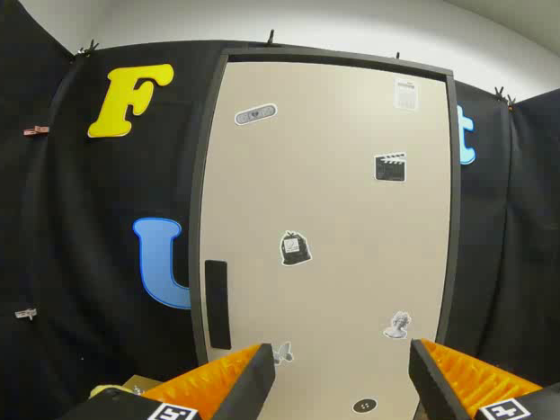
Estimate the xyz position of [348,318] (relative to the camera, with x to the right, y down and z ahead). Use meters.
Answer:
(0.085, 0.164, 0.355)

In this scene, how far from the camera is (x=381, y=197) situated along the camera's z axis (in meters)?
0.357

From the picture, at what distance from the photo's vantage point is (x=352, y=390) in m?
0.353

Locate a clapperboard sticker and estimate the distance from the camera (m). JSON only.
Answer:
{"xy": [391, 166], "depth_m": 0.359}

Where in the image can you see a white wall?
(335, 11)

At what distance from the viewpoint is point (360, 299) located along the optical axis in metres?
0.354

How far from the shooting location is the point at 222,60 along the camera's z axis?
15.41 inches

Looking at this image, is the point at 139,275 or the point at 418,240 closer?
the point at 418,240

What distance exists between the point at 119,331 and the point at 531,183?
5.201ft

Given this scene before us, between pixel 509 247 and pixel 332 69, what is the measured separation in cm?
103.9

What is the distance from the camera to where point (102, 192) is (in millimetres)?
815

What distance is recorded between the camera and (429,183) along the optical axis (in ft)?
1.159

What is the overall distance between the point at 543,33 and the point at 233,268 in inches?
125.30

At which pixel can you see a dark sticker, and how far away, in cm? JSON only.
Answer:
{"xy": [295, 248], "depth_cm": 36.3}

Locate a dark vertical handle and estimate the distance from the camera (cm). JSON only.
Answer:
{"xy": [216, 304], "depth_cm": 37.1}

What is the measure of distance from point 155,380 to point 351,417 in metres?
0.709

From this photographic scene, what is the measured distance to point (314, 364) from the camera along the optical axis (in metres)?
0.357

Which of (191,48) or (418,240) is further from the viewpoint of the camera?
(191,48)

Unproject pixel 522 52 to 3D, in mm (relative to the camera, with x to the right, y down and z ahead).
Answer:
(1905, -1599, 1481)

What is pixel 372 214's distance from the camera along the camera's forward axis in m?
0.357

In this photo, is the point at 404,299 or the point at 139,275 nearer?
the point at 404,299
